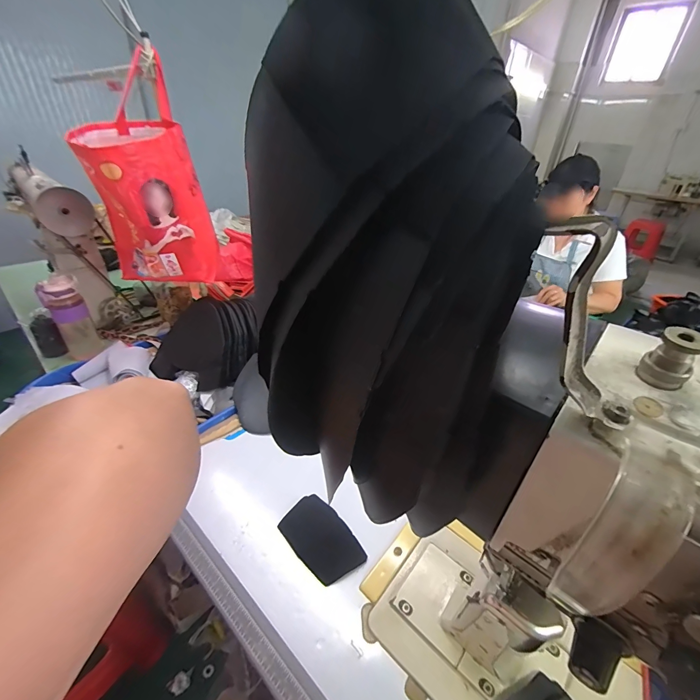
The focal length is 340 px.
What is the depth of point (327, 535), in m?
0.530
